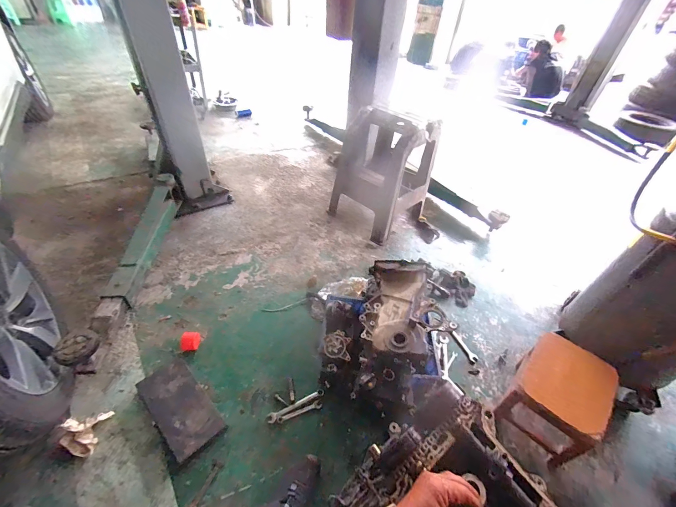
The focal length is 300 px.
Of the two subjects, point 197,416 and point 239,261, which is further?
point 239,261

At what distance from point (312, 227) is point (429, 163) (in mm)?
749

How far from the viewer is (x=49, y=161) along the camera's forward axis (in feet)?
6.586

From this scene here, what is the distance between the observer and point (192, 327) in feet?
3.914

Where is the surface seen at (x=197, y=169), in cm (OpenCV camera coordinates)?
(-81.1, -48.1, 170.9)

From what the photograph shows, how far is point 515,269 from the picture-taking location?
1.640 metres

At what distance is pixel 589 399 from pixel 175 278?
1.609m

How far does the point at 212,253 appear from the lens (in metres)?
1.533

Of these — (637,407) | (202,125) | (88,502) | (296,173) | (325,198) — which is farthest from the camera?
(202,125)

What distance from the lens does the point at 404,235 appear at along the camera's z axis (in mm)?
1732

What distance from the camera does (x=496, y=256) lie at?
5.647 feet

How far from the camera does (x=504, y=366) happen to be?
3.942ft

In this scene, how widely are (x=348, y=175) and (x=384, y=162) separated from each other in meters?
0.217

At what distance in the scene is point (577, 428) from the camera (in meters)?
0.835

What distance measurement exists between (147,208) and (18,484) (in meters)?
1.182

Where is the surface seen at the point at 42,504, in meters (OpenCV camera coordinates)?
(-0.785, 0.667, 0.788)

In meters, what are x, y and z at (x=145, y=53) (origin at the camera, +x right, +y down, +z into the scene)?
(-0.837, -0.869, 1.292)

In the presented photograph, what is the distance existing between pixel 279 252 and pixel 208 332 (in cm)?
53.9

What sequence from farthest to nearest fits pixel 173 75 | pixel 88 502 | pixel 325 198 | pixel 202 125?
pixel 202 125, pixel 325 198, pixel 173 75, pixel 88 502

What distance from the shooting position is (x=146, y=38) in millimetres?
1263

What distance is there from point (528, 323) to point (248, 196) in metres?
1.681

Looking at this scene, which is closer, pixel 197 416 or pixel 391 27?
pixel 197 416

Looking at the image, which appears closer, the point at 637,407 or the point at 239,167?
the point at 637,407
